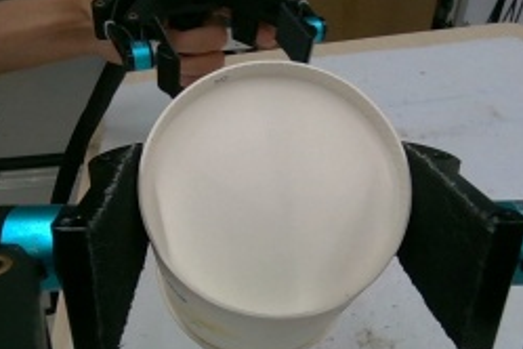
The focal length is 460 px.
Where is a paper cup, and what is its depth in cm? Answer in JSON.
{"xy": [274, 181], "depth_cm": 9.9}
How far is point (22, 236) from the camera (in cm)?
8.1
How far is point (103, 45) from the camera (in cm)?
37.9
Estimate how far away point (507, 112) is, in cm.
43.5
